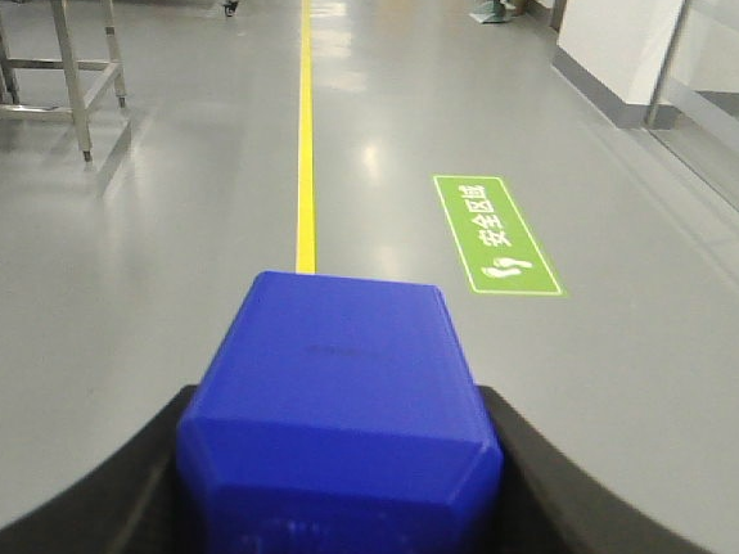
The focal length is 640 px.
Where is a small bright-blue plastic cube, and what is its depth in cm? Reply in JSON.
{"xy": [334, 411], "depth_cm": 9.5}
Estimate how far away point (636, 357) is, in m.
1.653
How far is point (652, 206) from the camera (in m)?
2.365
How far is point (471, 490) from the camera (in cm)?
8.8
